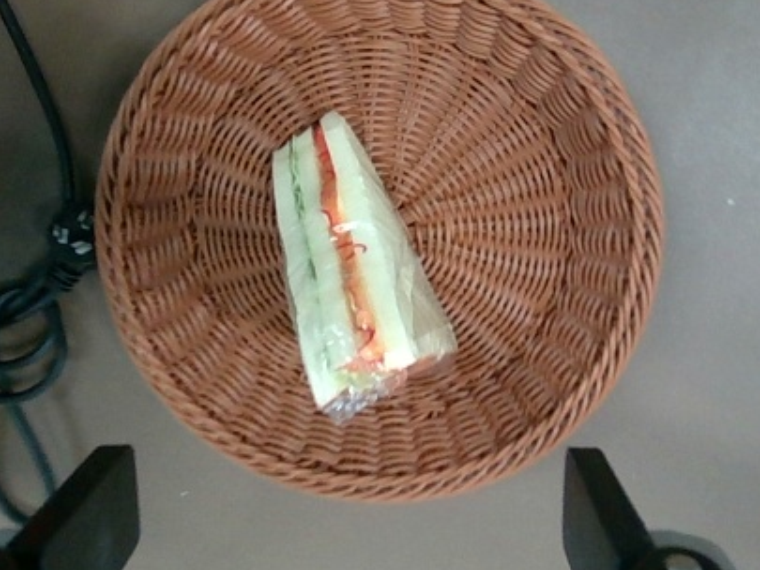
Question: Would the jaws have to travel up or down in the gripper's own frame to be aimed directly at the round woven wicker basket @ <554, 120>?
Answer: Shift up.

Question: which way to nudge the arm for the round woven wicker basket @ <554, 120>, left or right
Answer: Right, no doubt.

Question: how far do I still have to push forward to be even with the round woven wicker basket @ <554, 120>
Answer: I'd say 0.242 m.

